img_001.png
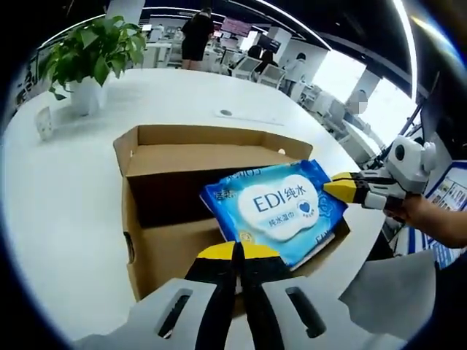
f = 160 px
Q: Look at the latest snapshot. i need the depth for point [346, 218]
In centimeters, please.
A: roughly 35.2 cm
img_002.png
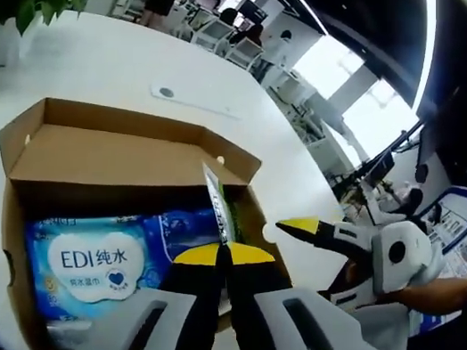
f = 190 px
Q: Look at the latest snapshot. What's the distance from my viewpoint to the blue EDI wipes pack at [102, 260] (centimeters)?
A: roughly 14.4 cm
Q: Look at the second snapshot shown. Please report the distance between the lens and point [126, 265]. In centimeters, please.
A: roughly 15.8 cm
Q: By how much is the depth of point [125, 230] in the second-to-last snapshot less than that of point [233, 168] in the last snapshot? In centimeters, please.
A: 19.1 cm
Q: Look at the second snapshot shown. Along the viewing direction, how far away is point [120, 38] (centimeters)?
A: roughly 43.6 cm
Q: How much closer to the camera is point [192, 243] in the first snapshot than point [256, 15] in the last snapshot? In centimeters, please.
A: 255.4 cm
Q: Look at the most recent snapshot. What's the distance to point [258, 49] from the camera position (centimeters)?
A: roughly 256.9 cm
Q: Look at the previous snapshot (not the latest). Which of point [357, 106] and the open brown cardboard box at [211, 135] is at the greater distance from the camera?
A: point [357, 106]
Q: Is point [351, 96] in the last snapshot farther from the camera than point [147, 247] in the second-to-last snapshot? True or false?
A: true
